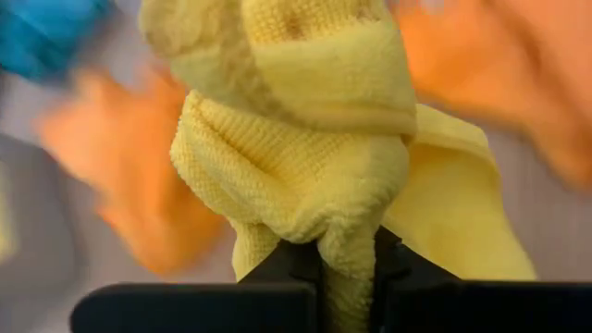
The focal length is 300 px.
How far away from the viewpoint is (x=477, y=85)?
186mm

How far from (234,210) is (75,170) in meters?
0.229

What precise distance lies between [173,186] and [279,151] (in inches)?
6.03

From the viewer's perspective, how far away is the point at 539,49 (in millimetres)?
166

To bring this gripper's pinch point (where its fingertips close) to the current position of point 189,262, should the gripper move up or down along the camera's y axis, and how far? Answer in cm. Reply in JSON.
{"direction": "down", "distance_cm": 5.5}

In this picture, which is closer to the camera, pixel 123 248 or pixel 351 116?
pixel 351 116

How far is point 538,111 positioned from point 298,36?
156 millimetres

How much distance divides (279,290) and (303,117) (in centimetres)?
5.3

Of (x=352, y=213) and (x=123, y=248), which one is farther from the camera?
(x=123, y=248)

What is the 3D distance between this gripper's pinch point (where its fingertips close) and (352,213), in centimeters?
3.9

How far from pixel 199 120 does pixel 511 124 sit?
178 mm

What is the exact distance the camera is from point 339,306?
0.072 m

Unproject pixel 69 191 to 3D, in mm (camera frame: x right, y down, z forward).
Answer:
(-231, 23, 300)

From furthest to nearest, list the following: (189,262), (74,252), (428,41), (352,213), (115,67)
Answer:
(115,67) → (74,252) → (189,262) → (428,41) → (352,213)

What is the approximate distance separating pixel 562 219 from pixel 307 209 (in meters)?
0.170

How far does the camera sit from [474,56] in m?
0.188

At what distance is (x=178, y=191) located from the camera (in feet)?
0.701

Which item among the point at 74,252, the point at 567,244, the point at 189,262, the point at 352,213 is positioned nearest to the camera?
the point at 352,213

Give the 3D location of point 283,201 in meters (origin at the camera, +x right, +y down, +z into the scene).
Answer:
(-0.004, 0.008, 0.080)

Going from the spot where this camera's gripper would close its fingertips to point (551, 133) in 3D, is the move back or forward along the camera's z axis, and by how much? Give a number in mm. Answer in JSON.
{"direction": "forward", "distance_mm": 47}

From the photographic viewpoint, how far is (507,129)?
0.576ft

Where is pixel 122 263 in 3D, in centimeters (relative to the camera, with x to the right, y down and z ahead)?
(-15.5, 8.3, 26.2)

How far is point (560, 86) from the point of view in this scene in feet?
0.520

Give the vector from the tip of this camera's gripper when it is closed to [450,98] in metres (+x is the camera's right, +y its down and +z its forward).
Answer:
(0.088, -0.065, 0.083)

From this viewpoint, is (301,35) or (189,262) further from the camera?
(189,262)

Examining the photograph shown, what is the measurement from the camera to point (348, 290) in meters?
0.070

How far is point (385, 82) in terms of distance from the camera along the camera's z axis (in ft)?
0.264
